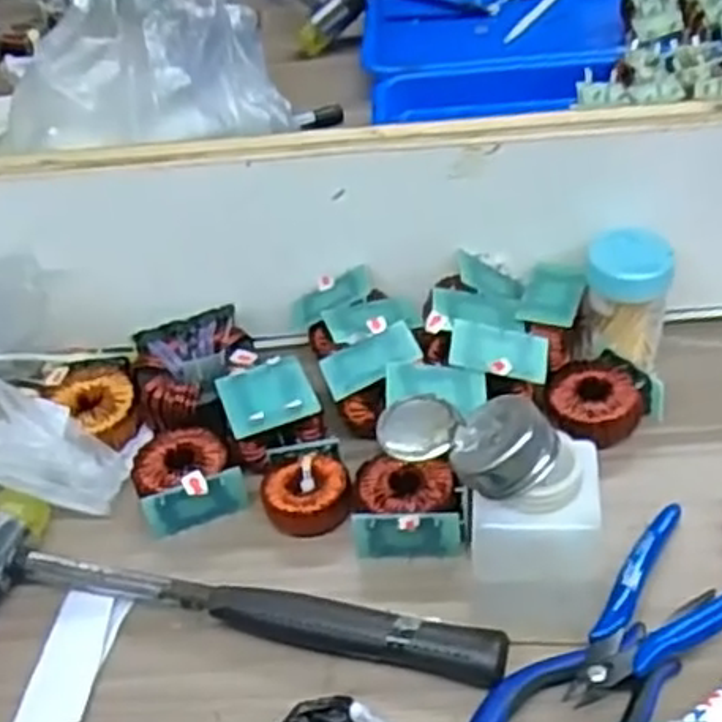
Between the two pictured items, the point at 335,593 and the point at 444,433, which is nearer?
the point at 444,433

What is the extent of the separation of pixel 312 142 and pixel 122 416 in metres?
0.18

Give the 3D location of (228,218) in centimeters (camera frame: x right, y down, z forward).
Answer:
(-7.3, -7.8, 54.1)

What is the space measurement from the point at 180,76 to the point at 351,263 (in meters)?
0.18

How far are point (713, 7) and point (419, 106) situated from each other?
26.7 centimetres

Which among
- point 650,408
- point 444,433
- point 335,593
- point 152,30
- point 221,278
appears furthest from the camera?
point 152,30

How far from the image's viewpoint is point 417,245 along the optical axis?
54.7 cm

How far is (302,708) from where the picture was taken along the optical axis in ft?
1.32

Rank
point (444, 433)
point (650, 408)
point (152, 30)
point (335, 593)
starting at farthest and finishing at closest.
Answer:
point (152, 30) > point (650, 408) > point (335, 593) > point (444, 433)

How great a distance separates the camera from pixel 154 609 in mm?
458

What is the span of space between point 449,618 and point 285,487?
4.40 inches

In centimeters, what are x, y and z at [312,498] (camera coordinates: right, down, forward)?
(-2.4, 6.8, 47.7)

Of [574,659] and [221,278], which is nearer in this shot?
[574,659]

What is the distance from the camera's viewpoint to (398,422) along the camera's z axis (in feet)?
1.31

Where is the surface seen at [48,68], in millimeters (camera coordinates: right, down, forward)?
(-179, -167, 572)

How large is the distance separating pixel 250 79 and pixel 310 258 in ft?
0.65

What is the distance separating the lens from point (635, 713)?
0.38 metres

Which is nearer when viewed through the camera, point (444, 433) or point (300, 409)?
point (444, 433)

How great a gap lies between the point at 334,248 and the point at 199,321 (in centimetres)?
8.7

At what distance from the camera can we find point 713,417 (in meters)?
0.52

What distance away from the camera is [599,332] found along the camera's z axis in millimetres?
536

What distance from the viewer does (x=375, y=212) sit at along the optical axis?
0.53 m

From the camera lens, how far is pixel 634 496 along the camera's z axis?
0.48 metres
